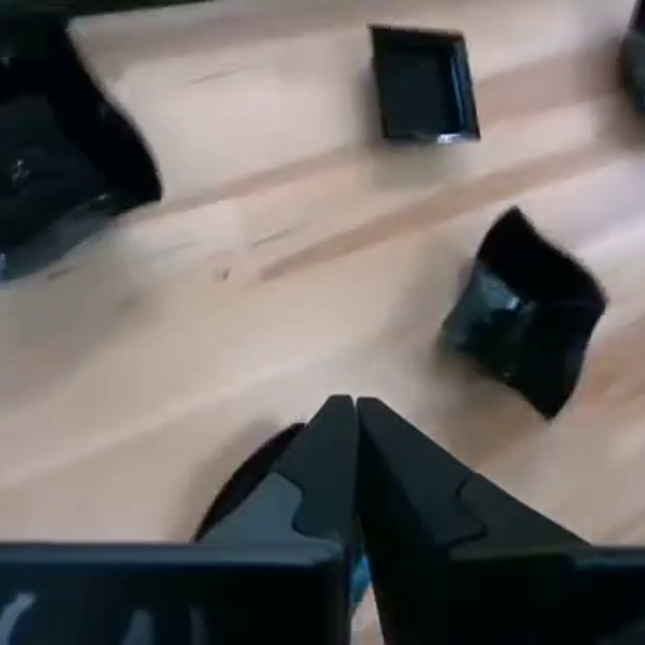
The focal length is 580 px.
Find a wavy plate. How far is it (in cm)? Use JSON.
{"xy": [0, 146], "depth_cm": 23.0}
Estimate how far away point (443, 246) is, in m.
0.32
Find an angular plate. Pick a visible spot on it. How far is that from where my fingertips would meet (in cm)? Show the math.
Where the fingertips would meet: at (362, 429), depth ≈ 11.0 cm
Angular plate: at (525, 309), depth ≈ 33.3 cm
Forward = object depth - fingertip depth = 33.3 - 11.0 = 22.3 cm
Right of the fingertips ≈ 11.5 cm
Down from the fingertips ≈ -3.0 cm
Total distance = √(forward² + right² + down²) = √(22.3² + 11.5² + (-3.0)²) = 25.3 cm
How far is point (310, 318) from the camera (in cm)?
28.9
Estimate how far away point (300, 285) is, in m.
0.29
